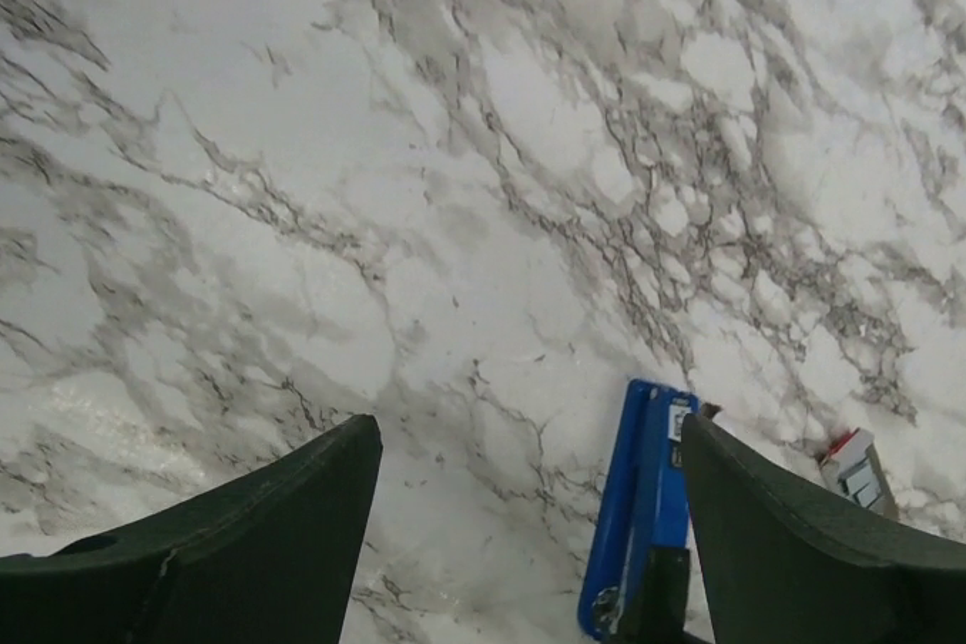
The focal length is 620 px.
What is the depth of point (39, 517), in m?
0.26
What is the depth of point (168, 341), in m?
0.27
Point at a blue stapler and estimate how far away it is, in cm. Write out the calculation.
Location: (643, 506)
Opposite edges: (625, 604), (673, 387)
Size in pixels = sqrt((673 - 625)^2 + (604 - 387)^2) = 222 px
True size ≈ 11.5 cm
Distance from the camera = focal length * true size / size in pixels = 620 * 11.5 / 222 = 32.1 cm
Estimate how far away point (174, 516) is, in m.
0.09
